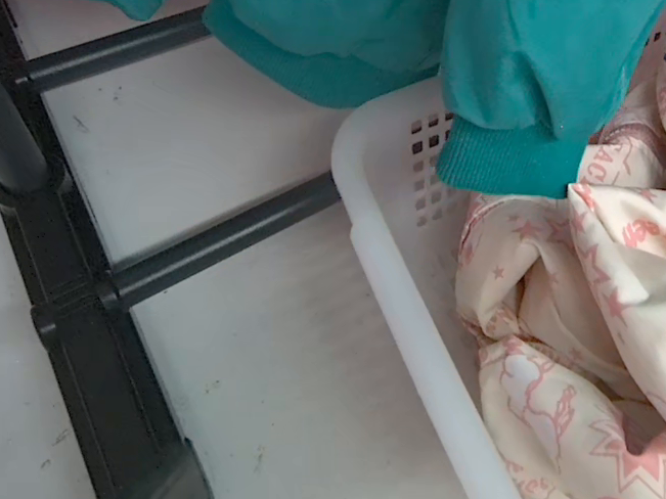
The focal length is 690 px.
### Is the spot at (559,447) more than 43 centimetres from where the picture was taken? Yes or no?
No

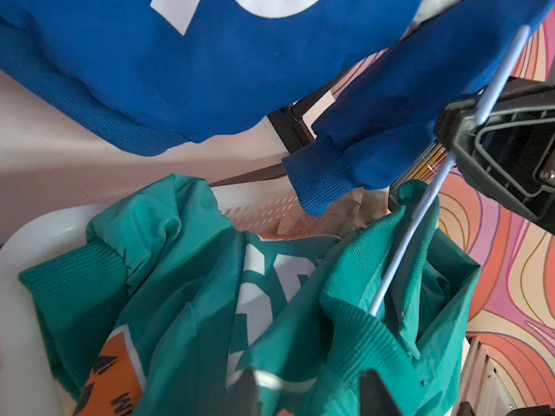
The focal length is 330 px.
### Is the spot at (75,295) more than 8 centimetres from where the picture was taken? Yes or no?
Yes

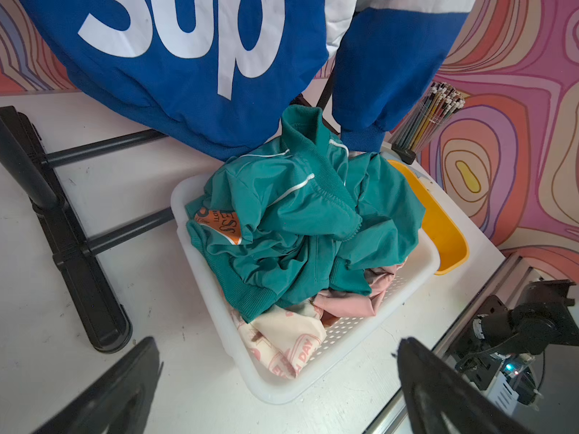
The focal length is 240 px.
### Is the spot at (197,39) more than 20 centimetres from where the picture was taken? Yes or no?
Yes

